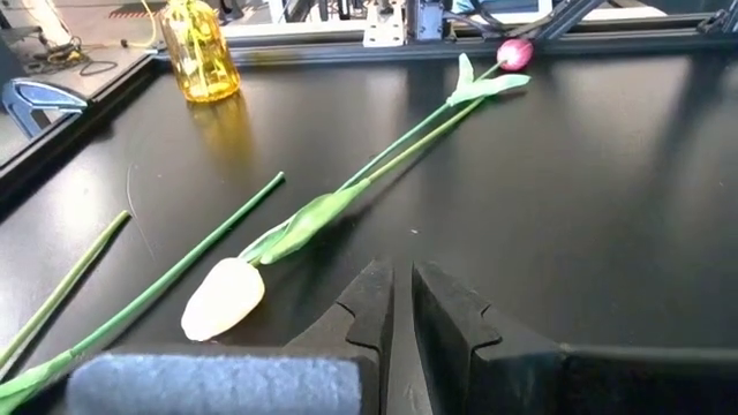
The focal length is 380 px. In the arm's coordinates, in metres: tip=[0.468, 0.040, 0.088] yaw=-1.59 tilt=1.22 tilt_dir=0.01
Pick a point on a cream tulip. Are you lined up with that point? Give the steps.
Cream tulip: at (223, 296)
Spot straight below the gripper: (410, 408)
Offset right in the image ≈ -0.094 m
Offset up in the image ≈ 0.048 m
Image right, in the arm's axes = (cos(yaw), sin(yaw)) = (cos(-1.59), sin(-1.59)) = (-0.019, -1.000)
Image up, in the arm's axes = (-sin(yaw), cos(yaw)) = (1.000, -0.019)
Move = offset right · image right + offset up · image up = -0.094 · (-0.019, -1.000) + 0.048 · (1.000, -0.019) = (0.050, 0.093) m
New position = tip + move = (0.468, 0.040) + (0.050, 0.093) = (0.518, 0.133) m
Distance to move = √(0.050² + 0.093²) = 0.106 m
Lined up (within 0.02 m)? 0.106 ≥ 0.02, so no
